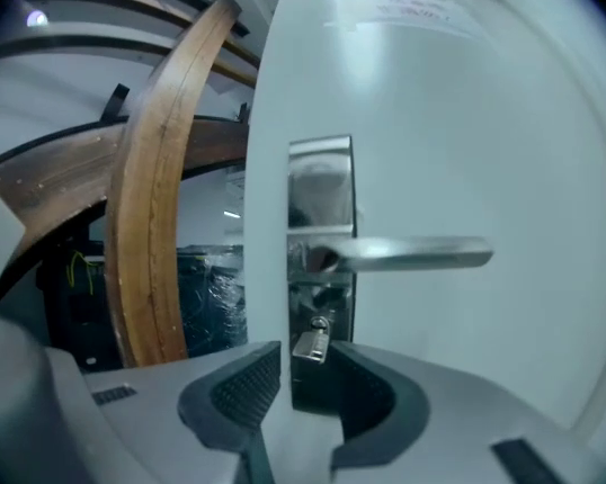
### Locate a steel lock plate and estimate the distance from the camera (m).
(322, 236), 0.15 m

### i need the depth for point (433, 155)
Measure in m.
approx. 0.13 m

### Camera-to-point (409, 310) range, in m?
approx. 0.13 m

